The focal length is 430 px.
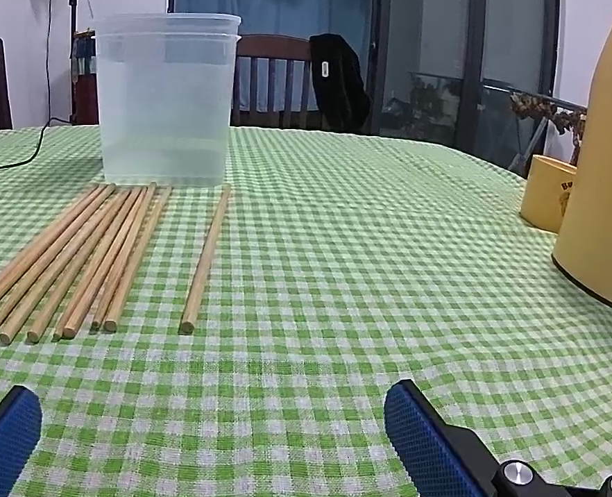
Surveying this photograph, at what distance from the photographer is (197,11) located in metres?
2.819

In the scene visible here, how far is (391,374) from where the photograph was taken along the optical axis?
19.9 cm

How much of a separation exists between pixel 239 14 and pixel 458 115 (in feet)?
5.797

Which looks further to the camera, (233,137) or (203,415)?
(233,137)

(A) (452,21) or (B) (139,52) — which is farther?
(A) (452,21)

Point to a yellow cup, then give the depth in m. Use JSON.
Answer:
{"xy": [543, 203], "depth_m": 0.452}

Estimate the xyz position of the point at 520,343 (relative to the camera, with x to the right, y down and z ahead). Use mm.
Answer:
(134, 55, 233)

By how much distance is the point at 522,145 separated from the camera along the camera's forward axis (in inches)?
96.11

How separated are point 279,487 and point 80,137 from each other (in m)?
0.670

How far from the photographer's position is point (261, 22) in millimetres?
2941

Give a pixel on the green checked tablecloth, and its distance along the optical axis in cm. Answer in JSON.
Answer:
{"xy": [286, 291], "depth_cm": 25.7}

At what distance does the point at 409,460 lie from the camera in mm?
99

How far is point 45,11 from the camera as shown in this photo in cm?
142.5

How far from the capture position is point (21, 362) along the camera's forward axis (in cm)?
16.0

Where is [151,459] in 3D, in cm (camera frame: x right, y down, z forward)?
(-5.2, 7.6, 13.2)

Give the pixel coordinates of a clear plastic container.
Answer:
[164,107]

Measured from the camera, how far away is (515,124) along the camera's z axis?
241.1 cm

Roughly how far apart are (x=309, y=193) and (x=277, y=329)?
24.2 centimetres

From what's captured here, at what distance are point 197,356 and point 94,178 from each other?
0.314 meters

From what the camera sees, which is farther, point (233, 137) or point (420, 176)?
point (233, 137)
